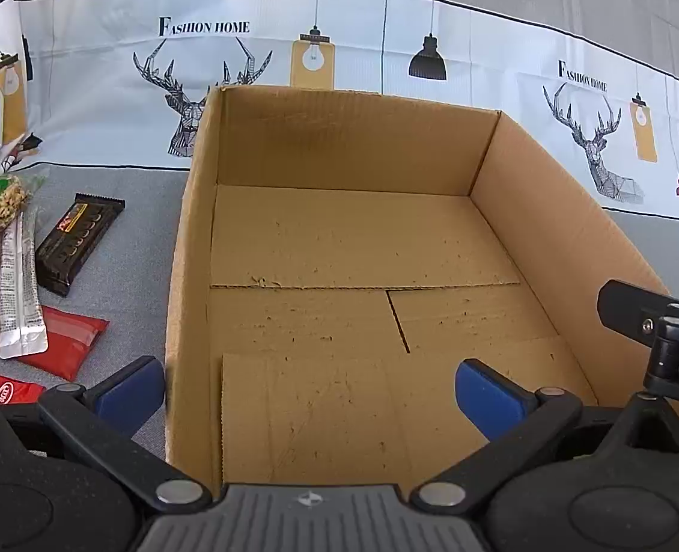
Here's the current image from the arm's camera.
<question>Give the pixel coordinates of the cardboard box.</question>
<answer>x=374, y=142</answer>
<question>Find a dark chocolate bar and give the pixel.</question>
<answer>x=80, y=241</answer>
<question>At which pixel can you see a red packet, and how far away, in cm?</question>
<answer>x=65, y=343, 25.6cm</answer>
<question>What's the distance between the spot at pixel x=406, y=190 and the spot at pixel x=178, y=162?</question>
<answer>~24.8cm</answer>
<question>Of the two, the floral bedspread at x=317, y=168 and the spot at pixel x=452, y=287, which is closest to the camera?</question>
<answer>No floral bedspread visible</answer>
